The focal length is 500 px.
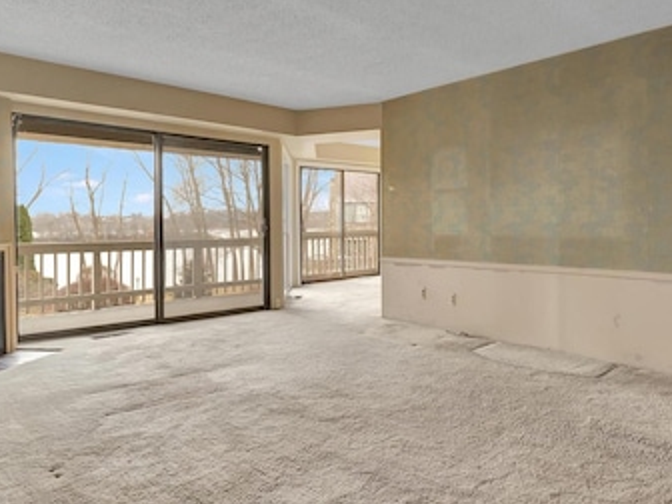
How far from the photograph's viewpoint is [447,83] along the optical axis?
494 centimetres

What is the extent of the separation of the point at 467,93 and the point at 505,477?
375 centimetres

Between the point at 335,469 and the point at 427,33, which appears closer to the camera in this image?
the point at 335,469

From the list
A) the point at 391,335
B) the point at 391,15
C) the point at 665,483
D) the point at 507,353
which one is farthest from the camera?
the point at 391,335

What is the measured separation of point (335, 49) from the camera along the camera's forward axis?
404cm

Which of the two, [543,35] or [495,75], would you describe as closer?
[543,35]

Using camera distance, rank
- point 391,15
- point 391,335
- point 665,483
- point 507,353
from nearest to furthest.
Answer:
point 665,483 → point 391,15 → point 507,353 → point 391,335

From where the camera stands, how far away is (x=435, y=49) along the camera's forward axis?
3.93 m

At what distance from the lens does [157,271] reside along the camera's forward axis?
593 centimetres

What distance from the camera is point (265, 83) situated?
5.18 m

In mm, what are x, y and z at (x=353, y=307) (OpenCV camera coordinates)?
(307, 710, 6715)

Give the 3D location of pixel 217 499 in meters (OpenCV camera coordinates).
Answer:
(-0.44, 0.98, 2.18)

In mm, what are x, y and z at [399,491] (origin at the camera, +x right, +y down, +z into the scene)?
(285, 976, 2091)

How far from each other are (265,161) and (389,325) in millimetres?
2723

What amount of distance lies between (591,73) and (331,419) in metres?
3.27

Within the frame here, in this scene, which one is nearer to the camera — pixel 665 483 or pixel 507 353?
pixel 665 483

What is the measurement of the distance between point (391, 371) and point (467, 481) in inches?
65.8

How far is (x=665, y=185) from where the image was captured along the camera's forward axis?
129 inches

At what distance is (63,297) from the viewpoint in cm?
678

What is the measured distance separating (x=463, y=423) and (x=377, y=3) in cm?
261

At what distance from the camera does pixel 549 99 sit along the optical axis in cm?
404

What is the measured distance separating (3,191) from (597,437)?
201 inches

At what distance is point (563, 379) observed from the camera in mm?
3374
